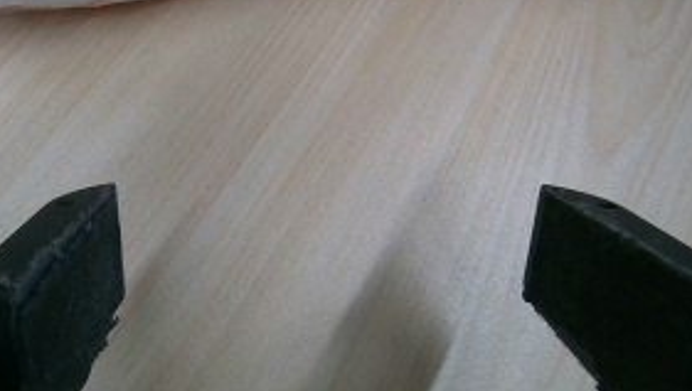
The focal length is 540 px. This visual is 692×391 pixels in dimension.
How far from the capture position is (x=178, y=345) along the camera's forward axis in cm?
10.8

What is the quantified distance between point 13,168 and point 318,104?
7.3cm

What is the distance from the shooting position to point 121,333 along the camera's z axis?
4.17 inches

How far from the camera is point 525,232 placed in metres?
0.138

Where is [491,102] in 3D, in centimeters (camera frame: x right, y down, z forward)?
(3.8, -2.5, 14.9)

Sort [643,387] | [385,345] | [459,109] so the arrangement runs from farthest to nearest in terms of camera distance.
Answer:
[459,109], [385,345], [643,387]

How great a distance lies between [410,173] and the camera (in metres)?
0.135

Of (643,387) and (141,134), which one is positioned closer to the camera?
(643,387)

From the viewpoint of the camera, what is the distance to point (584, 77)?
0.160m

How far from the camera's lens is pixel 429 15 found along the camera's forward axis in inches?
6.07

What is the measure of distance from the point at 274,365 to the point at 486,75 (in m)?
0.095

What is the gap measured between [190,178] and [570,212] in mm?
78

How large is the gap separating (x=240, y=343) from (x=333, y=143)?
52mm

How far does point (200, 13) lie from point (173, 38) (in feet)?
0.035

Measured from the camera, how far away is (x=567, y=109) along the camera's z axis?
15.4cm

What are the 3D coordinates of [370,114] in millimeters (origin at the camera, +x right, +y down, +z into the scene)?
(6, -21, 138)

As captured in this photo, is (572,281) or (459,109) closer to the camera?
(572,281)

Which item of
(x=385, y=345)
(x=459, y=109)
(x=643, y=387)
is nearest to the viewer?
(x=643, y=387)

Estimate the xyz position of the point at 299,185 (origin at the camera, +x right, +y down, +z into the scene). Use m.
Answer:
(-0.011, -0.002, 0.127)

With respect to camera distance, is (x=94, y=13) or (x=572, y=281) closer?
(x=572, y=281)

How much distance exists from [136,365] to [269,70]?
7.7cm

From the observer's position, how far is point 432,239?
13.1 cm

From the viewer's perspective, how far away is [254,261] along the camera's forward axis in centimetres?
11.8
